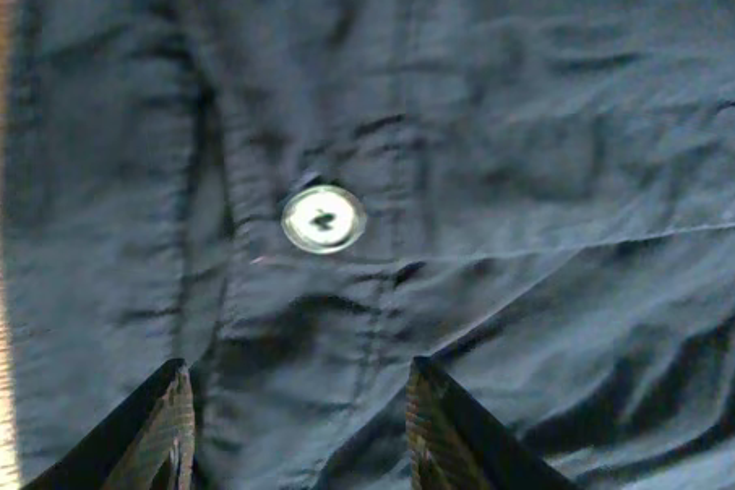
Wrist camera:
What's the lateral misalignment of the grey garment at (531, 68) relative to the jaws?
(A) 6.5 centimeters right
(B) 6.5 centimeters left
(A) 6.5 centimeters right
Which vertical way does the arm shift, in its camera's picture, to aim straight at the grey garment at (531, 68)?
(A) down
(B) up
(B) up
How far away does the grey garment at (531, 68) sit from the point where this was shot?
(A) 7.4 centimeters
(B) 14.8 centimeters
(B) 14.8 centimeters
